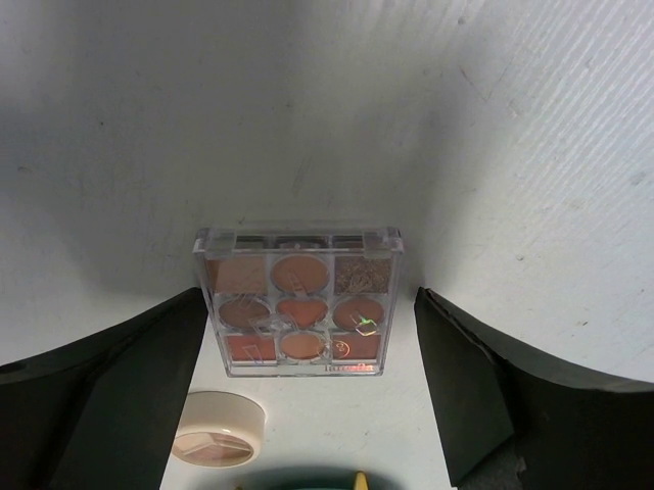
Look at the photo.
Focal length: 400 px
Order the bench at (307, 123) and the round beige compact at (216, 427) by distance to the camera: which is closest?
The bench.
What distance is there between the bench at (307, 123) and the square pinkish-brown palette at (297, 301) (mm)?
About 65 millimetres.
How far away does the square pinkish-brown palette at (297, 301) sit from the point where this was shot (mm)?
About 144 millimetres.
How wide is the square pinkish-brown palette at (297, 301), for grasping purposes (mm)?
About 67 millimetres.
